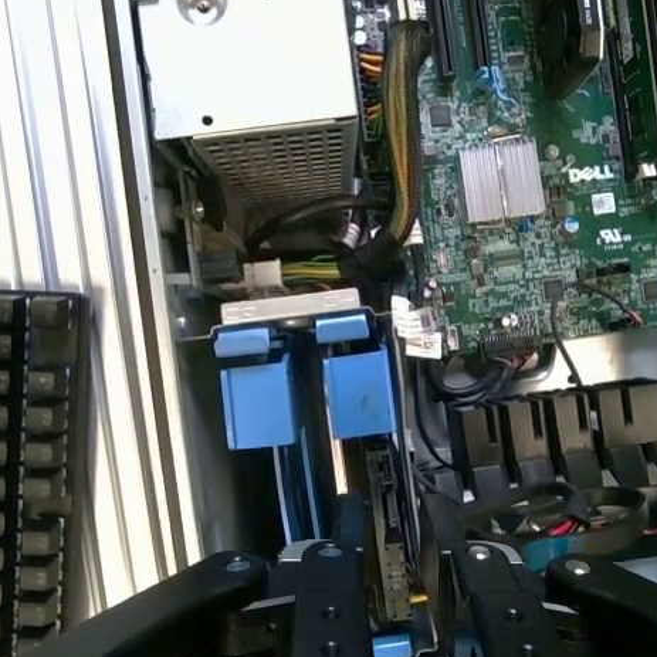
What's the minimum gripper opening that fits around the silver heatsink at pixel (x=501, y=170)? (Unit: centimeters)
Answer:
4.3
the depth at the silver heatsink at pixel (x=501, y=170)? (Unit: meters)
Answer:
0.312
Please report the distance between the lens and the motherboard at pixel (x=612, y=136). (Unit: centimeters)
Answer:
32.3
